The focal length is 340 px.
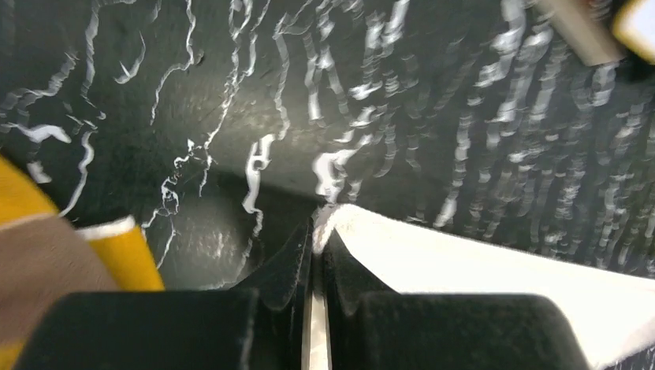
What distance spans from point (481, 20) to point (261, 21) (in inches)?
7.37

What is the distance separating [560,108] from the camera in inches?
13.83

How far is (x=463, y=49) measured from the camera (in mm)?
277

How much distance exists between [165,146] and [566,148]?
0.394 metres

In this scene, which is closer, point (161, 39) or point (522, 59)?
point (161, 39)

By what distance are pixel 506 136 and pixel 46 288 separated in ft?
1.153

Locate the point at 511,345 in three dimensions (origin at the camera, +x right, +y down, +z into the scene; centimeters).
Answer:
(1.7, 1.5, 3.1)

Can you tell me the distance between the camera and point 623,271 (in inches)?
19.27

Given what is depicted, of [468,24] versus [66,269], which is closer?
[66,269]

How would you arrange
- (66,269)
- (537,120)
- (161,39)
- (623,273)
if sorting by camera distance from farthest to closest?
(623,273) > (537,120) > (161,39) > (66,269)

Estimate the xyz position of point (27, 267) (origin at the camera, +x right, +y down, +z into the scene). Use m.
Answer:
(-0.133, 0.036, 0.146)

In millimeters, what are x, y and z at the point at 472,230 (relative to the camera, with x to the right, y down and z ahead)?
(137, 43, 323)

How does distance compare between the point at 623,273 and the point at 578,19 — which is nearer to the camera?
the point at 578,19

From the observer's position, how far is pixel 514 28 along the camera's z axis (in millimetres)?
300

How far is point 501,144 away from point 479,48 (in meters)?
0.091

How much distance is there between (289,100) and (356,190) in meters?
0.082

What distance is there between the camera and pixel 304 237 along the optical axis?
0.127 m

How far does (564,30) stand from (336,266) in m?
0.362

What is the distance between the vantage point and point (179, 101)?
0.189 metres

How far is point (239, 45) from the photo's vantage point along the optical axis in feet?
0.651

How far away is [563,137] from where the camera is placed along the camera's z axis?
1.192 ft

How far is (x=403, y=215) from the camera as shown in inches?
11.04

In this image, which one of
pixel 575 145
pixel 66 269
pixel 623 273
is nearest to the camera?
pixel 66 269
